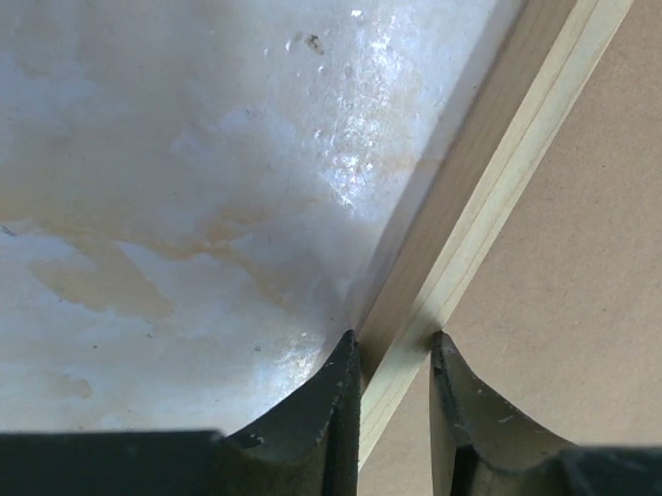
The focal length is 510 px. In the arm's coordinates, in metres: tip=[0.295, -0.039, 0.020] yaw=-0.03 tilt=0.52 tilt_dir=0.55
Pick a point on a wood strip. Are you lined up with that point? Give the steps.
Wood strip: pixel (563, 29)
Going straight down, the gripper lands at: (397, 346)
Error right in the image: about 0.037 m
Error up in the image: about 0.083 m
Image right, in the arm's axes = (cos(yaw), sin(yaw)) = (cos(-0.03), sin(-0.03)) = (1.000, -0.030)
Image up, in the arm's axes = (-sin(yaw), cos(yaw)) = (0.030, 1.000)
Move = error right * image right + error up * image up = 0.037 * (1.000, -0.030) + 0.083 * (0.030, 1.000) = (0.039, 0.082) m
Target = tip + move = (0.295, -0.039) + (0.039, 0.082) = (0.334, 0.043) m
Length of the move = sqrt(0.039^2 + 0.082^2) = 0.091 m
Lined up (within 0.02 m)? 0.091 >= 0.02, so no
